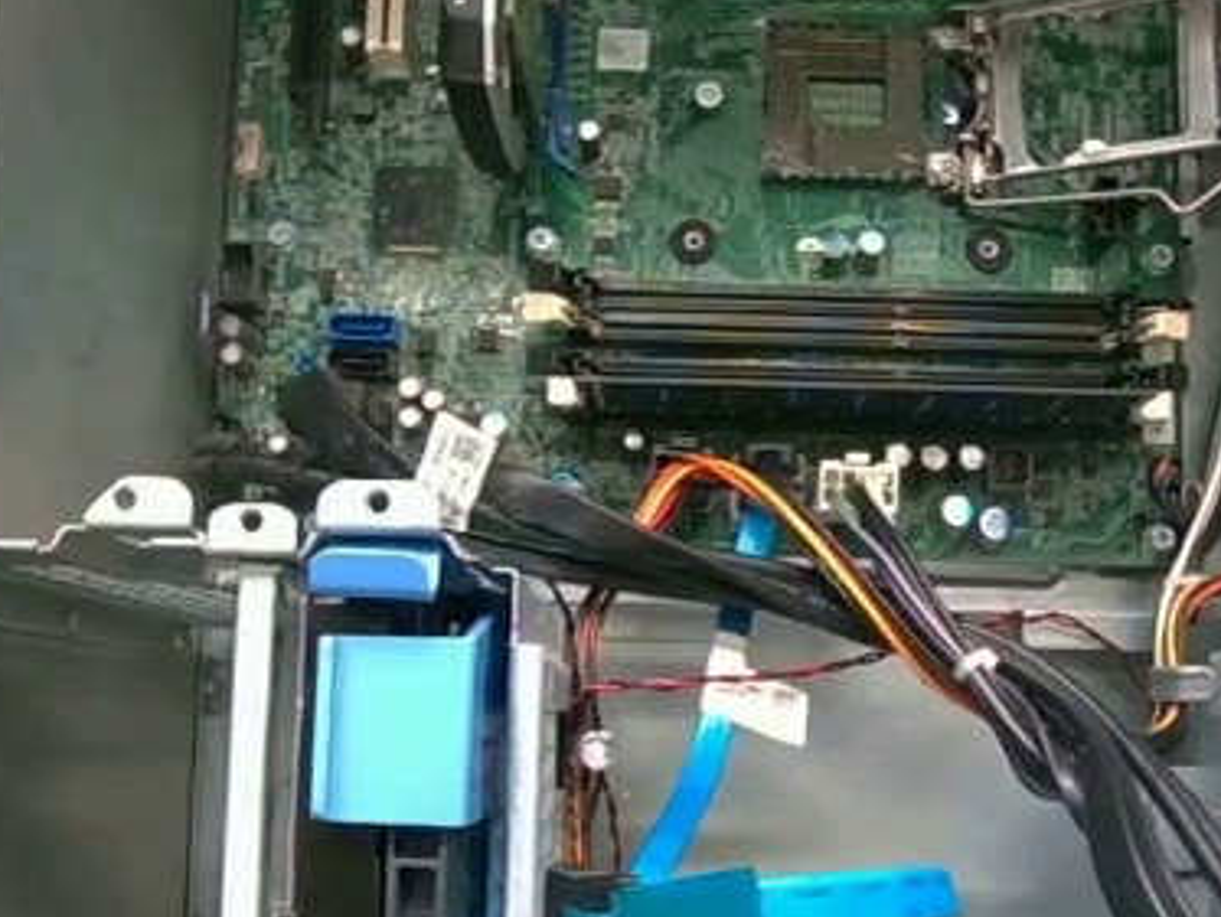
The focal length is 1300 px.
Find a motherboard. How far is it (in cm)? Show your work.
Location: (612, 106)
Edge pixels: (230, 200), (1154, 200)
Apparent span = 1154 - 230 = 924 px
Real span ≈ 23.4 cm
Depth = focal length × real span / apparent span = 1300 × 23.4 / 924 = 32.9 cm
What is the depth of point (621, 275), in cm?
32.8
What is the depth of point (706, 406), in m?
0.309
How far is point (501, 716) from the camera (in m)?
0.194
